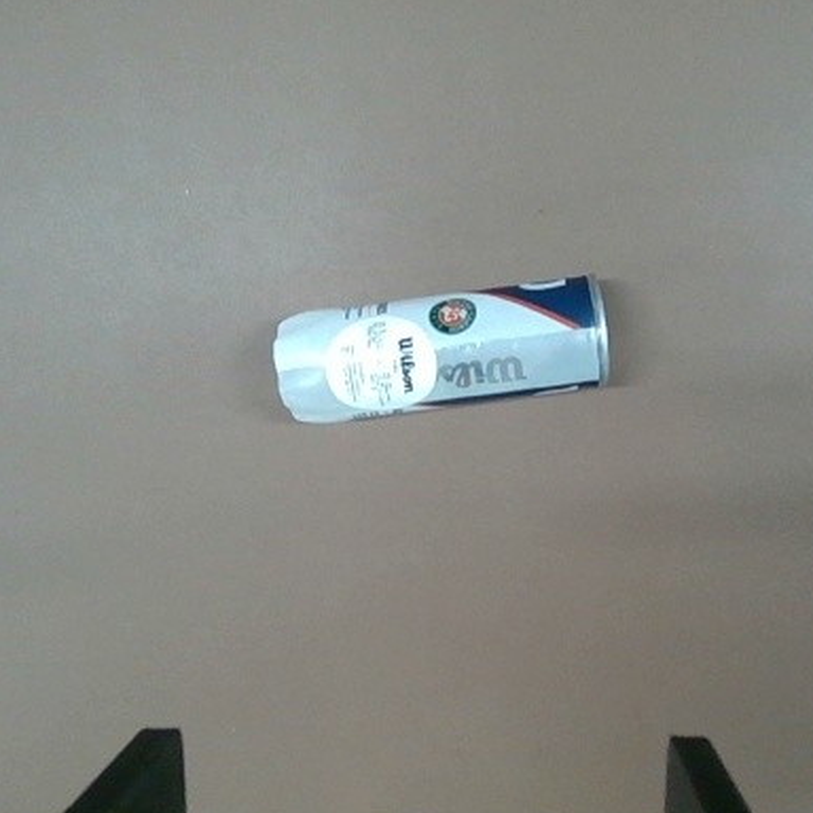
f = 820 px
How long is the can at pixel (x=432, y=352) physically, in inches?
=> 8.2 in
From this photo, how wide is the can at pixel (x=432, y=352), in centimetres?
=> 7.1 cm
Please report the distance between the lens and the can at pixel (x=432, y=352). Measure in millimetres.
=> 515 mm
